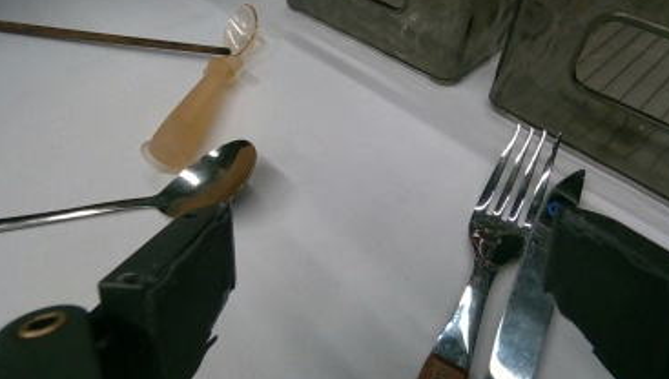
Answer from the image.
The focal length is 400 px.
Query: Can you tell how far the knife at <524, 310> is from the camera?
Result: ~13.0cm
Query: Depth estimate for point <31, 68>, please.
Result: ~25.8cm
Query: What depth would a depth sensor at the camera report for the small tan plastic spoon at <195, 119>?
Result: ~19.7cm
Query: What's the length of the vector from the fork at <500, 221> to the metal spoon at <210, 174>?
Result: ~11.9cm
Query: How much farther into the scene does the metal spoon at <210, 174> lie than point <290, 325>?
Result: ~2.5cm
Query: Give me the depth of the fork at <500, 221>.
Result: ~15.7cm
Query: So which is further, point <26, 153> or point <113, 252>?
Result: Point <26, 153>
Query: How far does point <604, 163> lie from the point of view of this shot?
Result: ~17.0cm
